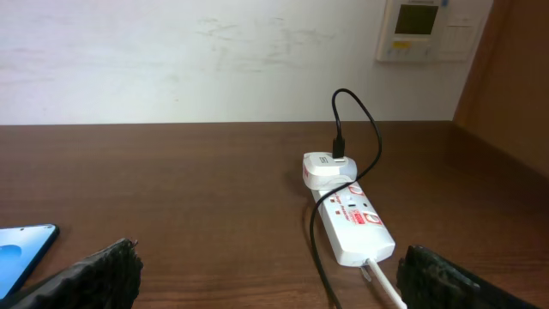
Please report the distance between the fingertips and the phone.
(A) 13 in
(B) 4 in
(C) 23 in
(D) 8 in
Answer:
A
